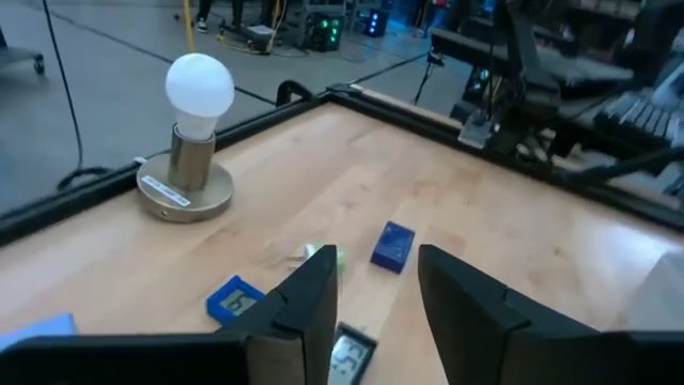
- Pick the item nearer the photo's left edge: the dark blue block located at (392, 246) or the blue framed rectangle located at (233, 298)?
- The blue framed rectangle
- Does nudging the dark blue block located at (392, 246) toward the left edge of the picture mean closing in on the blue framed rectangle sideways?
- Yes
